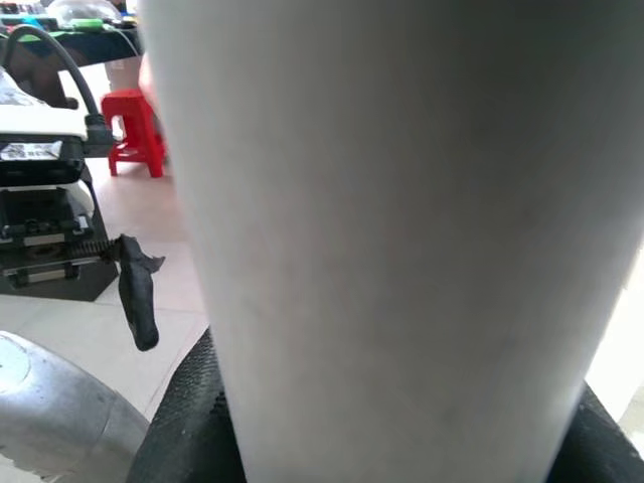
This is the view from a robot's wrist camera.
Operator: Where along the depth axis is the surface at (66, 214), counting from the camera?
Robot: 22.4 centimeters
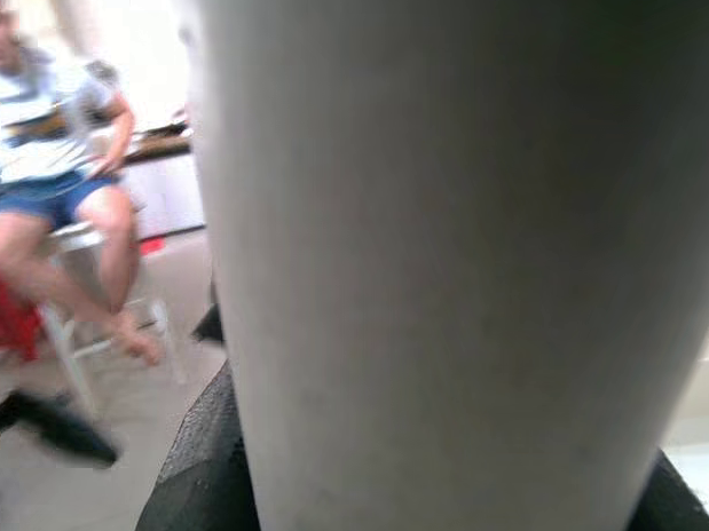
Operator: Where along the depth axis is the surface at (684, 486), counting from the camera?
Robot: 6.2 centimeters
